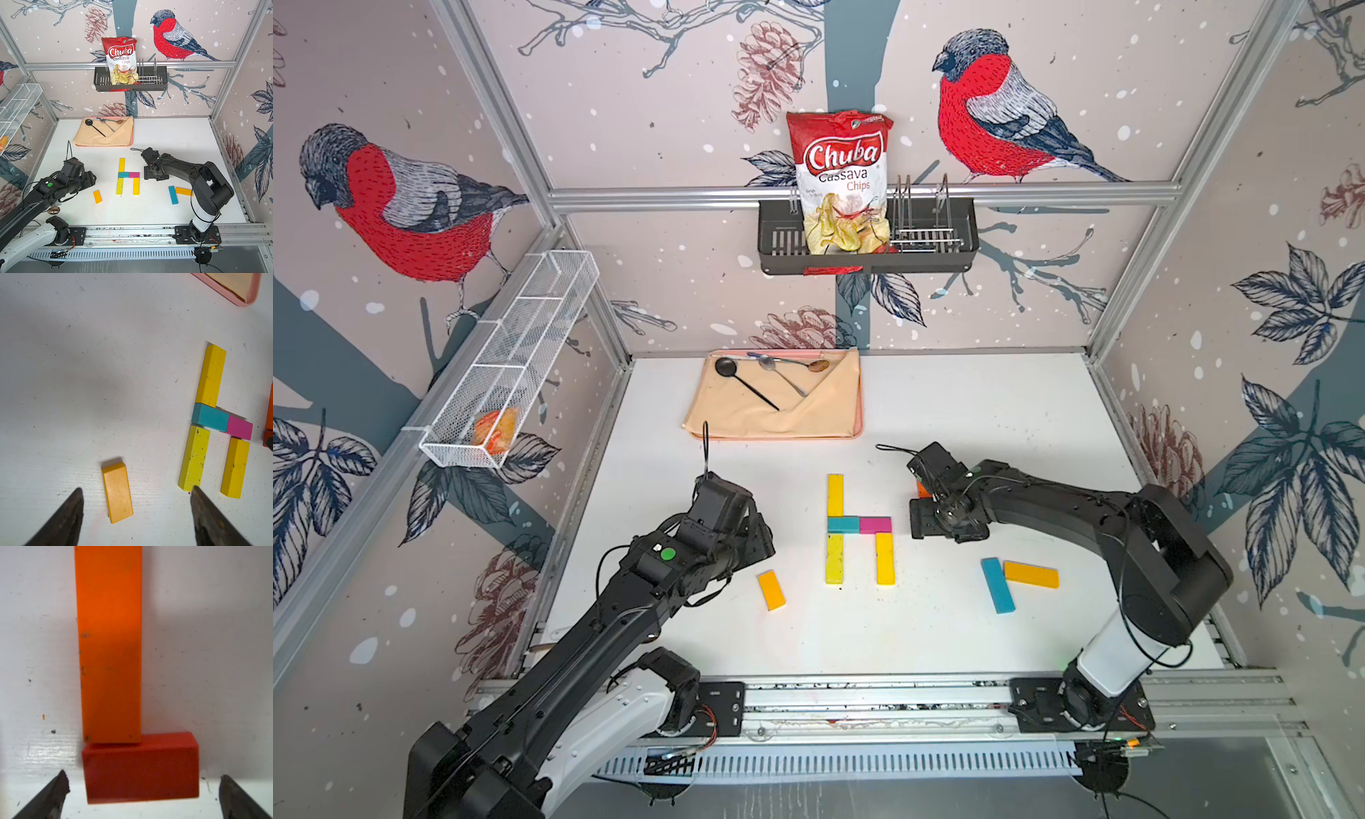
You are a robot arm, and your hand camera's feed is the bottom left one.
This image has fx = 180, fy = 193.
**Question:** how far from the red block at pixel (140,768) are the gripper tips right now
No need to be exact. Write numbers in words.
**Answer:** One centimetre.

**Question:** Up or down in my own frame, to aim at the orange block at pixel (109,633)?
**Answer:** Up.

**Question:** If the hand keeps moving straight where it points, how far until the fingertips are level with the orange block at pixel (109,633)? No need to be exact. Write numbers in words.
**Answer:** Two centimetres.

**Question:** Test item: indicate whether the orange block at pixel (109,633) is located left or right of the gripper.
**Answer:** Left.

